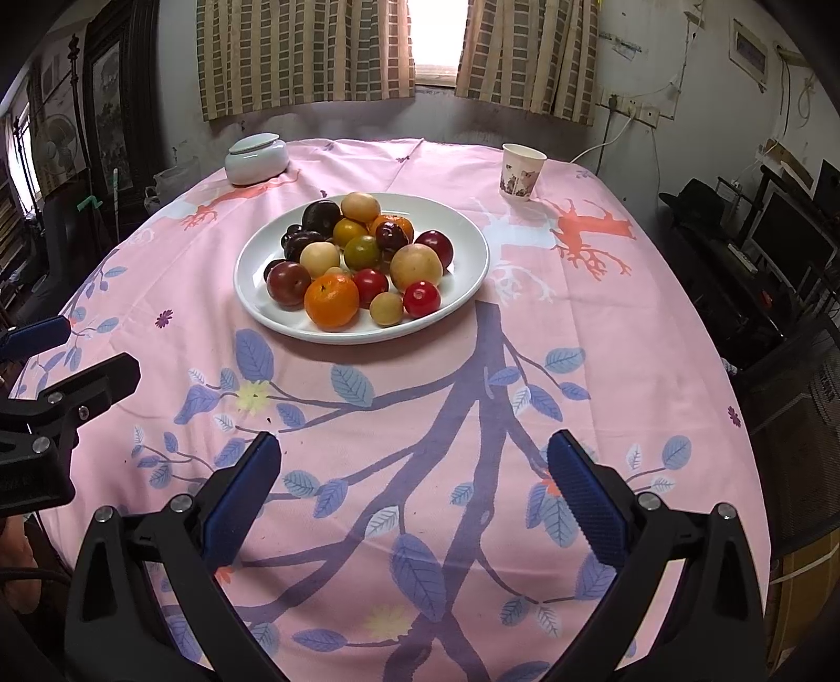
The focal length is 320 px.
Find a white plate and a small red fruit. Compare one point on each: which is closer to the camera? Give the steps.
White plate: pixel (418, 211), depth ≈ 37.5 cm
Small red fruit: pixel (421, 299), depth ≈ 25.1 cm
Depths: 25.1 < 37.5
Answer: small red fruit
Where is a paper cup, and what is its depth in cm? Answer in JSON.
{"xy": [520, 162], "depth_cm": 41.3}
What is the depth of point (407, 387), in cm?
23.7
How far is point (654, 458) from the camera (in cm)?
18.4
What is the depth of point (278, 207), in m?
0.435
